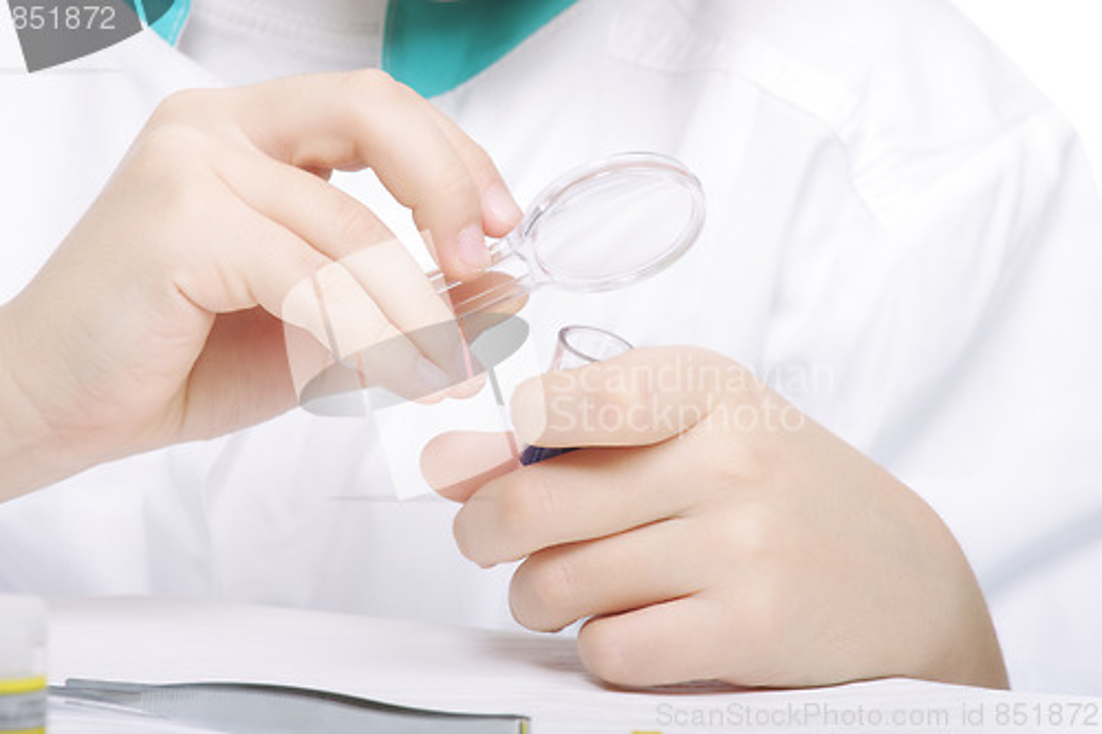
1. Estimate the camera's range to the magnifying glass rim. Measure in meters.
0.402
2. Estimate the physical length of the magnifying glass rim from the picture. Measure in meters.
0.036
